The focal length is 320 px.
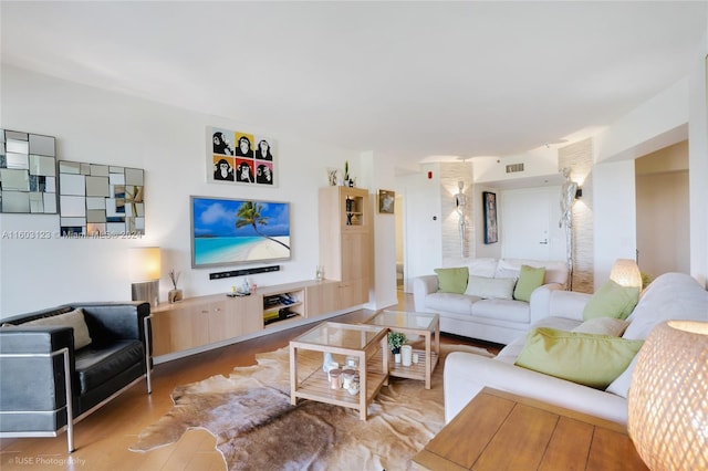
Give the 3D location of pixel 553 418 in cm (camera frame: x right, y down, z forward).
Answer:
(63, 58, 101)

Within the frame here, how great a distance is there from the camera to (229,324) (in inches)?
128

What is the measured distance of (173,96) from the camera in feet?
9.73

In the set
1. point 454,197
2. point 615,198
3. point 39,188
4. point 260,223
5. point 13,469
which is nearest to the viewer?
point 13,469

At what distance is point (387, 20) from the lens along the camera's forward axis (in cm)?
191

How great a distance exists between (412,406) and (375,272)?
288 centimetres

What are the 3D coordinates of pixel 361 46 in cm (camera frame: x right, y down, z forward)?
(5, -129, 217)

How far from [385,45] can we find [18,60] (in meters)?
2.69

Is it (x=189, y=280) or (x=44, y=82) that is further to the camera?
(x=189, y=280)

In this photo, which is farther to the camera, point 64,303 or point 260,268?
point 260,268

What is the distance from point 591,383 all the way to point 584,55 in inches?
92.3

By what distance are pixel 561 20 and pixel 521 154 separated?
13.5 ft

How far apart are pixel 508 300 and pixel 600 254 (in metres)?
2.41

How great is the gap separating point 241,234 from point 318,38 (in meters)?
2.36

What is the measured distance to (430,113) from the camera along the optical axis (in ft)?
11.2

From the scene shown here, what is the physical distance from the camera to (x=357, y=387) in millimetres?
2189

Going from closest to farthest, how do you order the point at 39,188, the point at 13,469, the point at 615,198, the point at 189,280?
the point at 13,469, the point at 39,188, the point at 189,280, the point at 615,198

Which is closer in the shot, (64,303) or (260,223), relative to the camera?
(64,303)

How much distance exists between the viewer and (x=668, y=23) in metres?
2.03

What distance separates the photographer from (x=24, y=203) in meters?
2.42

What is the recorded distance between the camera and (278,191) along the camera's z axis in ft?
13.6

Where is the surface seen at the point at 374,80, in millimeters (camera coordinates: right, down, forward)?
(171, -1296, 2645)

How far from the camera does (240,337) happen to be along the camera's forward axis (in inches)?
144
